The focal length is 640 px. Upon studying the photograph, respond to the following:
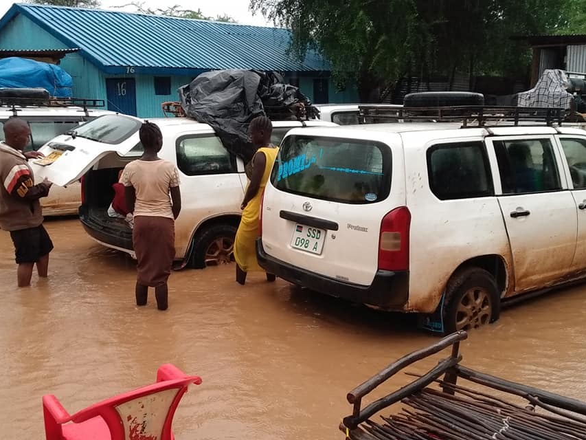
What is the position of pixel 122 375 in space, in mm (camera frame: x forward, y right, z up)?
(4422, -1183, -1080)

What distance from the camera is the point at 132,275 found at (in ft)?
22.3

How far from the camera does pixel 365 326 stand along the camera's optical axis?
5.34 metres

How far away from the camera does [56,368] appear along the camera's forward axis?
4.49 metres

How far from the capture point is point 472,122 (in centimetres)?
625

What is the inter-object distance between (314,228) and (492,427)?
2.38 meters

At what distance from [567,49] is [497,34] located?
185cm

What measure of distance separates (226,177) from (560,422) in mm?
4414

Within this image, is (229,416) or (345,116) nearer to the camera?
(229,416)

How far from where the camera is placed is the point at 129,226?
6646mm

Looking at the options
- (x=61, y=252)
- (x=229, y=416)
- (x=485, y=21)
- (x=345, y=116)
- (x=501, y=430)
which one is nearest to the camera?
(x=501, y=430)

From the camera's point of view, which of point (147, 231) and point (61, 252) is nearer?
point (147, 231)

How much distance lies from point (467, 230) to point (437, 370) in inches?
70.6

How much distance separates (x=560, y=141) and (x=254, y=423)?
12.2 ft

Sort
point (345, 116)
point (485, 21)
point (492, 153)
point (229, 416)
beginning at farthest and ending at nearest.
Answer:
1. point (485, 21)
2. point (345, 116)
3. point (492, 153)
4. point (229, 416)

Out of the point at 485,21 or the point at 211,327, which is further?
the point at 485,21

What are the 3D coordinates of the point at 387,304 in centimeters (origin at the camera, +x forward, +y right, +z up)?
(460, 67, -60)

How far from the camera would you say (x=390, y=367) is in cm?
302

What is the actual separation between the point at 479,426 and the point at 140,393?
1.49 meters

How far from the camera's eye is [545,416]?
3040mm

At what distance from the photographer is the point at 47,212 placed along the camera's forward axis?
29.1 feet

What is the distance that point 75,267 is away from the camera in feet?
23.2

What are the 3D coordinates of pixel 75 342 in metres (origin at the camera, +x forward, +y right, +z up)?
(4.96, -1.70, -0.96)
